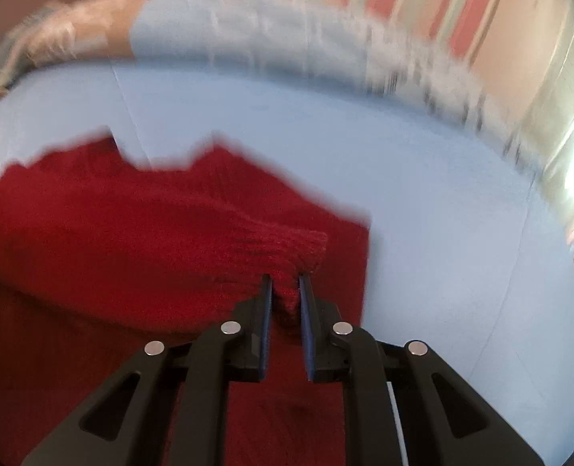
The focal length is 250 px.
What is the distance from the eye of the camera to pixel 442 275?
218 mm

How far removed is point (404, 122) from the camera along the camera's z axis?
15.65 inches

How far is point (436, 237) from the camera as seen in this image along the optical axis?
0.246 m

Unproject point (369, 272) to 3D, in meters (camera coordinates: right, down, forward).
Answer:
(0.071, 0.034, 0.203)

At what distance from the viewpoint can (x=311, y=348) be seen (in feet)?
0.242

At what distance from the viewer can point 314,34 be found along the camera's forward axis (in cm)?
33.8

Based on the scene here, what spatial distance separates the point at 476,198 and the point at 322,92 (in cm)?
32.8

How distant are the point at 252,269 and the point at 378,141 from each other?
28.3 cm

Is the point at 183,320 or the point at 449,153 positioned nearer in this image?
the point at 183,320

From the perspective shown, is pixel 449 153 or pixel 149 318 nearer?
pixel 149 318

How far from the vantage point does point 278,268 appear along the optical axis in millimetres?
154

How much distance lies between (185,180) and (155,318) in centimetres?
12.1

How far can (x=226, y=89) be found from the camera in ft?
1.099

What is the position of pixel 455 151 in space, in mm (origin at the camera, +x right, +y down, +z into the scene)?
(336, -156, 388)

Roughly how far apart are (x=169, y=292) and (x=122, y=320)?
36mm

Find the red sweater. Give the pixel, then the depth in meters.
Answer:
(121, 253), 0.136 meters

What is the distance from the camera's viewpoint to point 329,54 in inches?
13.83

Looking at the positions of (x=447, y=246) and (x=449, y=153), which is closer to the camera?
(x=447, y=246)
